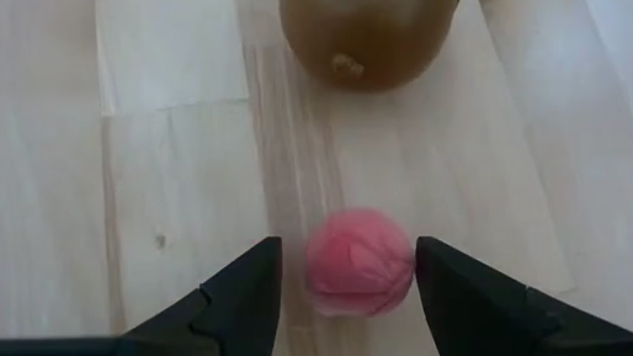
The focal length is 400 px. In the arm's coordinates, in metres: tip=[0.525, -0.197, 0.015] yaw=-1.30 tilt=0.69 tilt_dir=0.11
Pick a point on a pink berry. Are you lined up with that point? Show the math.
Pink berry: pixel (361, 262)
Going straight down, the gripper lands at: (352, 257)
Offset right in the picture ~ 0.000 m
Offset up in the picture ~ -0.003 m
Picture right, in the arm's axes = (cos(yaw), sin(yaw)) = (cos(-1.30), sin(-1.30)) = (0.267, -0.964)
Picture up, in the arm's axes = (-sin(yaw), cos(yaw)) = (0.964, 0.267)
Move = offset right * picture right + offset up * picture up = 0.000 * (0.267, -0.964) + (-0.003) * (0.964, 0.267) = (-0.003, -0.001) m
New position = tip + move = (0.525, -0.197) + (-0.003, -0.001) = (0.522, -0.198) m
Distance to move = sqrt((-0.003)**2 + (-0.001)**2) = 0.003 m
Lined up (within 0.02 m)? 0.003 < 0.02, so yes
